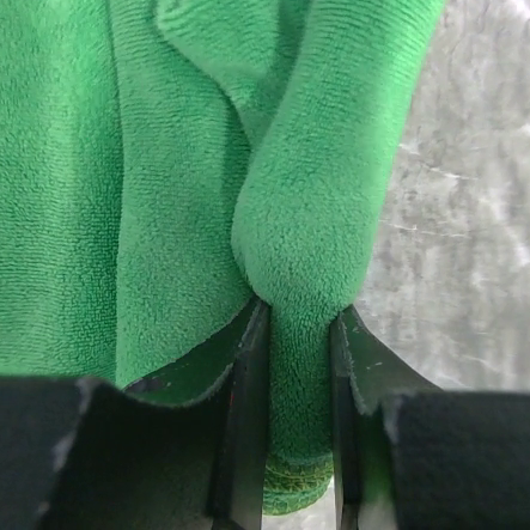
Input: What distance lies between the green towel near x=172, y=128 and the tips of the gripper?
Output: My estimate: 6.5 centimetres.
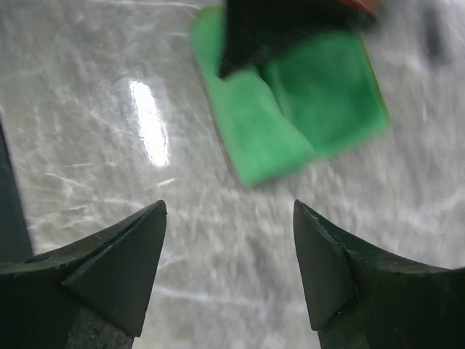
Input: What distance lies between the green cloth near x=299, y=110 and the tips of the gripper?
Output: My estimate: 16.0 centimetres.
